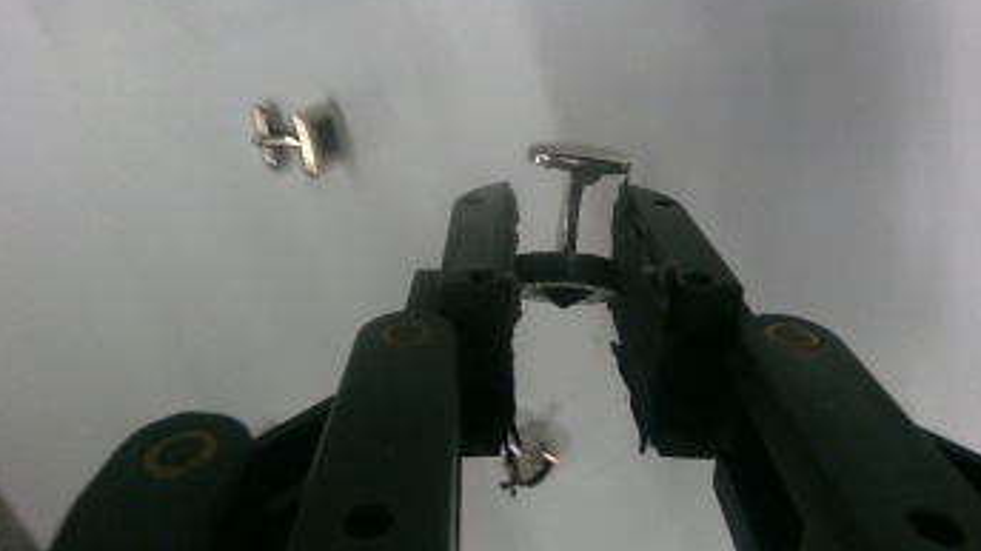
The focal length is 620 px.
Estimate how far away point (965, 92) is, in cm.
16.6
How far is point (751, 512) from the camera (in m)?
0.068
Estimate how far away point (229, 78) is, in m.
0.159
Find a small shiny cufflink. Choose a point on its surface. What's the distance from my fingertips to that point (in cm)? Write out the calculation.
Where the fingertips would meet: pixel (549, 247), depth: about 11.2 cm
Small shiny cufflink: pixel (306, 132), depth: about 15.9 cm
Forward = object depth - fingertip depth = 15.9 - 11.2 = 4.7 cm
Right of the fingertips: about -5.9 cm
Down from the fingertips: about -2.7 cm
Total distance = sqrt(forward^2 + right^2 + down^2) = sqrt(4.7^2 + (-5.9)^2 + (-2.7)^2) = 8.0 cm
